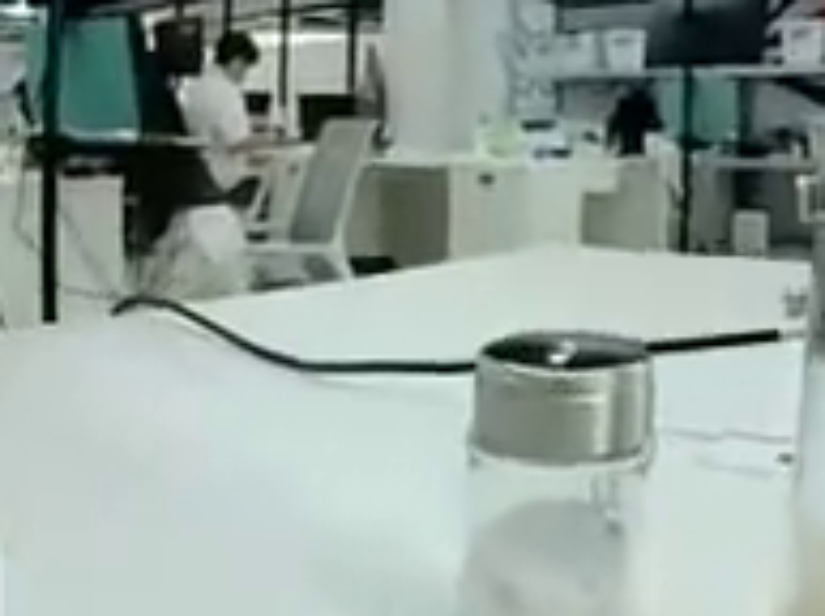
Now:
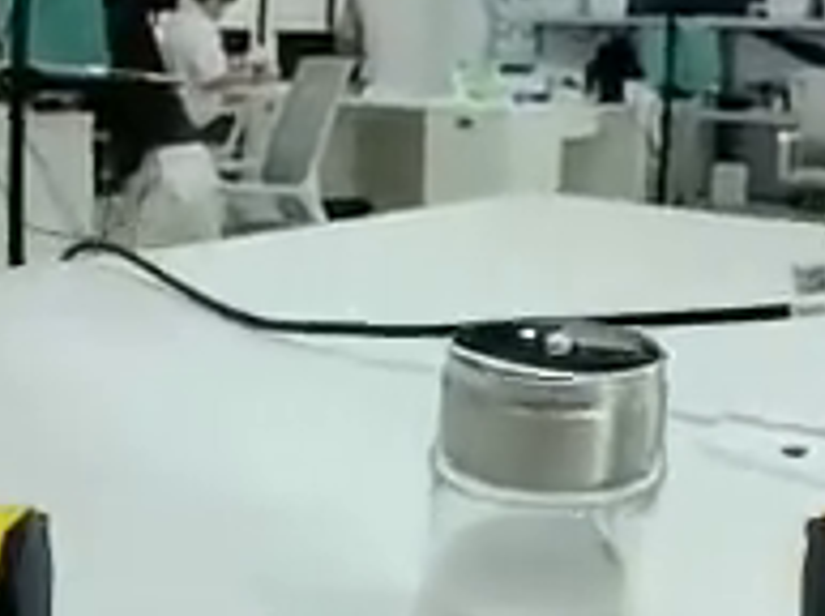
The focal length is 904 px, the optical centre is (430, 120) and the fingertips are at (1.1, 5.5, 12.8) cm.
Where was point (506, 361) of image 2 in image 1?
[521, 366]
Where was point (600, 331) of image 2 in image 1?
[600, 341]
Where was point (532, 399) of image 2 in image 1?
[542, 389]
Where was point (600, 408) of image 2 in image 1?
[599, 394]
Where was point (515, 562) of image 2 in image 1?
[537, 524]
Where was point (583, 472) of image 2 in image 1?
[588, 447]
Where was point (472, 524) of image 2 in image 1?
[505, 508]
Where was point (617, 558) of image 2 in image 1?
[622, 530]
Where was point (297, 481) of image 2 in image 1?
[342, 494]
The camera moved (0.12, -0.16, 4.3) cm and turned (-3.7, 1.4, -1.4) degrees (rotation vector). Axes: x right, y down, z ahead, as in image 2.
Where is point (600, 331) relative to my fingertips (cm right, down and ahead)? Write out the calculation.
Match in image 1: (600, 341)
Lens distortion: small
Without the rotation = (600, 341) rotated by (3.7, -1.4, 1.4) degrees = (570, 283)
Shift in y = 283 − 331 = -48 px
Pixels from centre = 283 − 120 = 163 px
Depth = (focal length × move down − pixels from centre × move ahead) ÷ shift = (904 × (-0.16) − 163 × 4.3) ÷ (-48) = (-144.64 − 700.9) ÷ (-48) = -845.54 ÷ (-48) = 17.6 cm
Right of the camera = (x − centre x) × depth ÷ focal length = (600 − 430) × 17.6 ÷ 904 = 3.3 cm
Down from the camera = (y − centre y) × depth ÷ focal length = (331 − 120) × 17.6 ÷ 904 = 4.1 cm
Offset = (right, down, depth) − fingertips = (3.3, 4.1, 17.6) − (1.1, 5.5, 12.8) = (2.2, -1.4, 4.8) cm
Between the fingers? no
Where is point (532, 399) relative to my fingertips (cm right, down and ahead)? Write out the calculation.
Match in image 1: (542, 389)
Lens distortion: small
Without the rotation = (542, 389) rotated by (3.7, -1.4, 1.4) degrees = (512, 328)
Shift in y = 328 − 399 = -71 px
Pixels from centre = 328 − 120 = 208 px
Depth = (focal length × move down − pixels from centre × move ahead) ÷ shift = (904 × (-0.16) − 208 × 4.3) ÷ (-71) = (-144.64 − 894.4) ÷ (-71) = -1039.04 ÷ (-71) = 14.6 cm
Right of the camera ≈ 1.7 cm
Down from the camera ≈ 4.7 cm
Offset = (right, down, depth) − fingertips = (1.7, 4.7, 14.6) − (1.1, 5.5, 12.8) = (0.6, -0.8, 1.8) cm
Between the fingers? no
